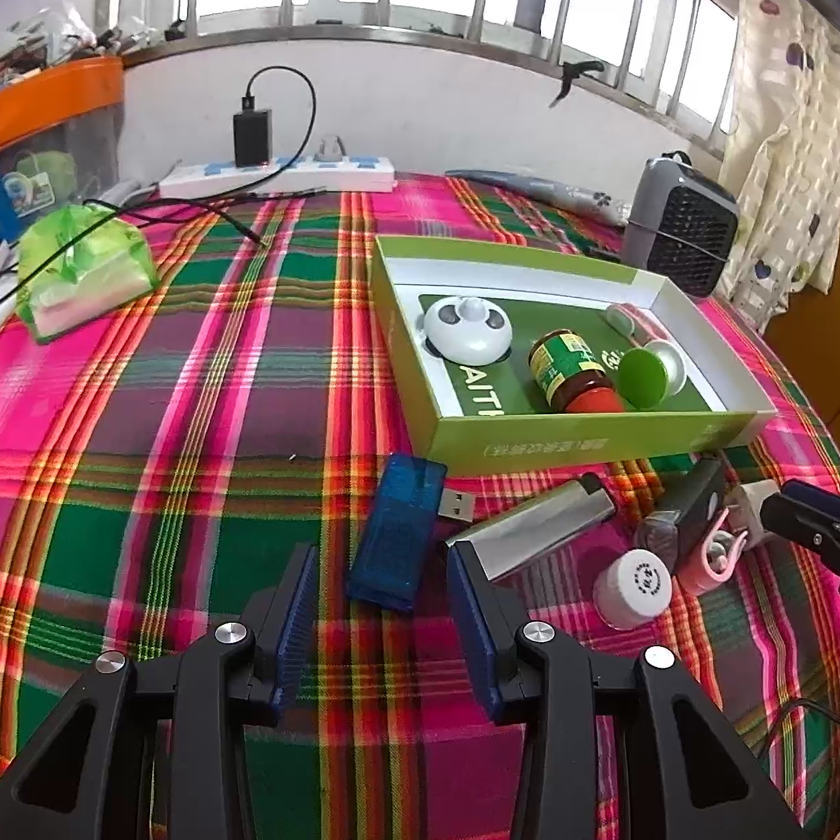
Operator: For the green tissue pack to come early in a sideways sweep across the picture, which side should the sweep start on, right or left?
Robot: Left
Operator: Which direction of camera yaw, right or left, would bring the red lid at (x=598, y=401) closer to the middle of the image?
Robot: Right
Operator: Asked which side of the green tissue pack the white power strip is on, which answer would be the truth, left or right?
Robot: Right
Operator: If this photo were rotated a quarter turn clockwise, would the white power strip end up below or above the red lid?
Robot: Above
